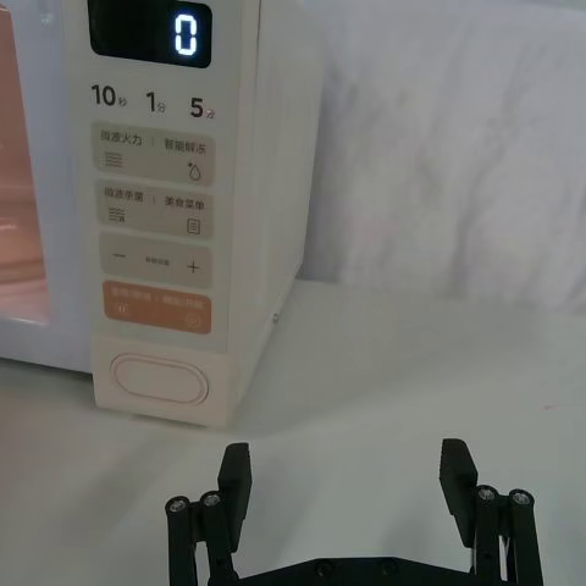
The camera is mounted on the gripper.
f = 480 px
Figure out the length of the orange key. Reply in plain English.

Somewhere around 58 mm.

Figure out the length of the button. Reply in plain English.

Somewhere around 57 mm.

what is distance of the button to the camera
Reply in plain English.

The button sits about 270 mm away.

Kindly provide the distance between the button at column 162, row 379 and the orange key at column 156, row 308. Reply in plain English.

Estimated: 45 mm.

